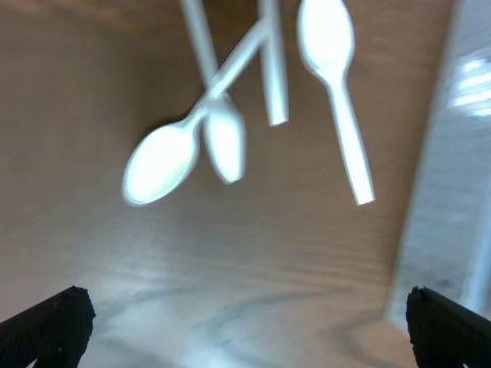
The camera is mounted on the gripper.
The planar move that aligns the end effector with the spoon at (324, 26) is 59 mm to the right and 70 mm up.
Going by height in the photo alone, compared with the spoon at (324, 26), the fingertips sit lower.
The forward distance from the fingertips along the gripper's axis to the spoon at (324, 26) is 208 mm.
